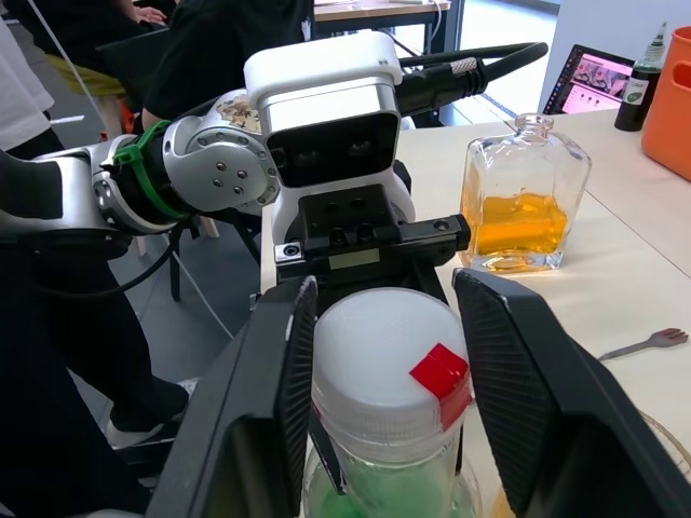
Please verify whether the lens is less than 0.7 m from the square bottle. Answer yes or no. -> Yes
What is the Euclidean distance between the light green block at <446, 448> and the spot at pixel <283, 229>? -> Not in view
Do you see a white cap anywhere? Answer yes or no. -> Yes
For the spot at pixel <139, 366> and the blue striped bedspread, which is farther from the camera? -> No blue striped bedspread visible
